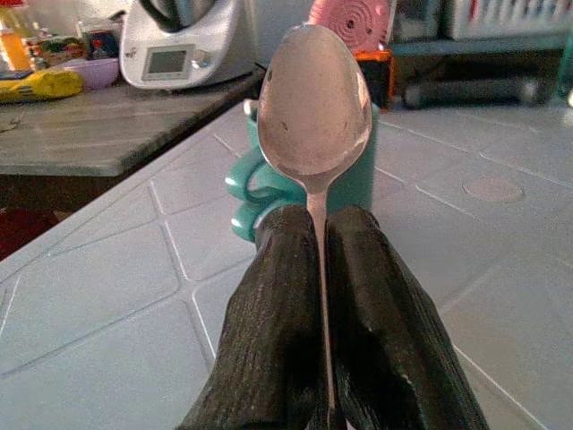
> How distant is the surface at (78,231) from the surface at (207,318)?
Around 17 cm
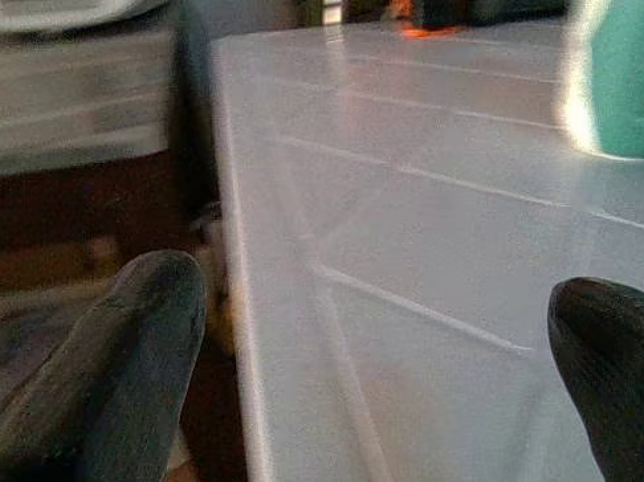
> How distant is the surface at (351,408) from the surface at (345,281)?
Around 7 cm
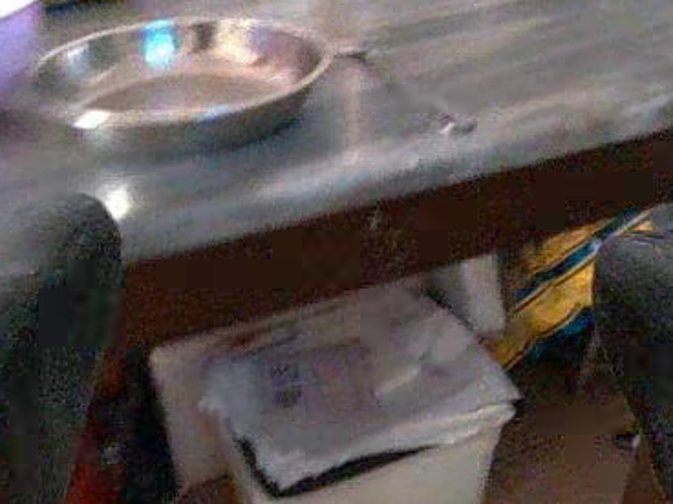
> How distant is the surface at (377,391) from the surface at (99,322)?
Around 78 cm
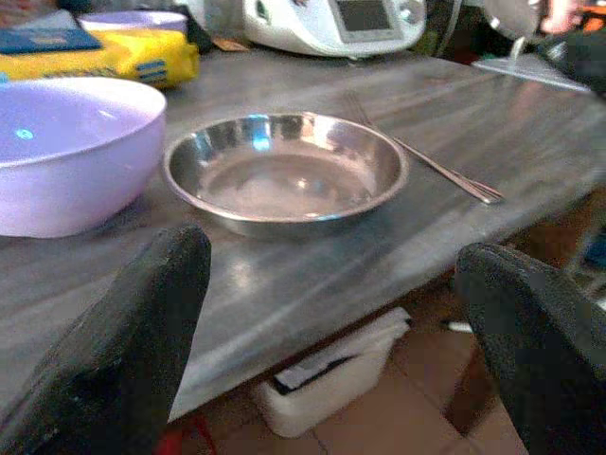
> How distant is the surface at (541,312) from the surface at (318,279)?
Around 14 cm
